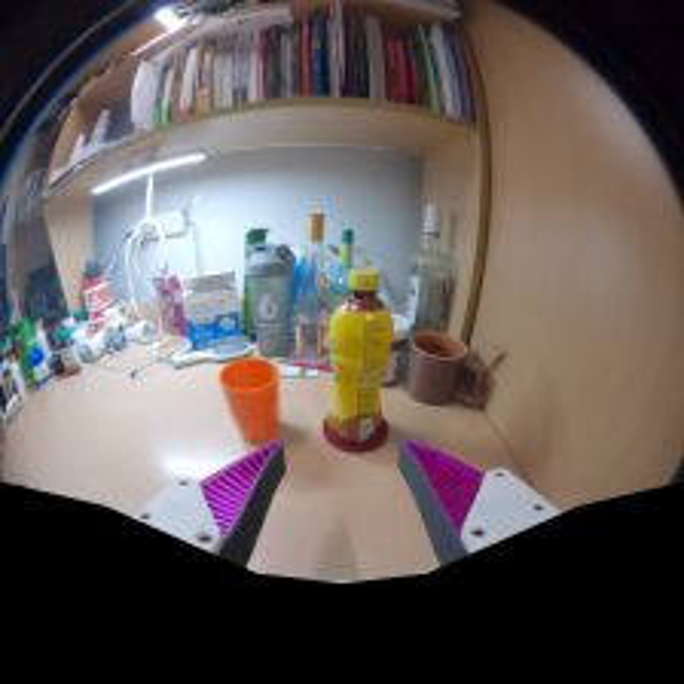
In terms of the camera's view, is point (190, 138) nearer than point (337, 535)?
No

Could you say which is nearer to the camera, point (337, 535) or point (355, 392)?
point (337, 535)

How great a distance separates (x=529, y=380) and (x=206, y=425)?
0.46 meters

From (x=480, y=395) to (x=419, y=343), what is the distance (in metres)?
0.14

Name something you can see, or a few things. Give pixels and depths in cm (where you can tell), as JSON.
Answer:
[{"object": "bench", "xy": [123, 429]}, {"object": "orange cup", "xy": [251, 398], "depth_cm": 28.6}, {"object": "yellow bottle", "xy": [361, 358], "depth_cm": 26.5}]

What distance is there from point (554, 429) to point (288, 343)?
0.48m

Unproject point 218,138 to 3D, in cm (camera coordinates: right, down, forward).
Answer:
(-24.8, -39.8, 36.3)

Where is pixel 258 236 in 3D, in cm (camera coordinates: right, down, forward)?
(-17.8, -21.6, 50.5)

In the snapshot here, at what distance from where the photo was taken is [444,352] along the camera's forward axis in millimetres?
442

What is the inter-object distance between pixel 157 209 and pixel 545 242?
3.064ft

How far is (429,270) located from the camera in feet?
1.44

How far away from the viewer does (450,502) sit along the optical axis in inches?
3.21

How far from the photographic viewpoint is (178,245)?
0.65 m

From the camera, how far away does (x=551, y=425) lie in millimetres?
237

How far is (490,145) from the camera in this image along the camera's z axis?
289 mm

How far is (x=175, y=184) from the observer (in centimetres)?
56.8

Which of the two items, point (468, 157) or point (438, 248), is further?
point (438, 248)

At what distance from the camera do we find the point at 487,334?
39.2cm
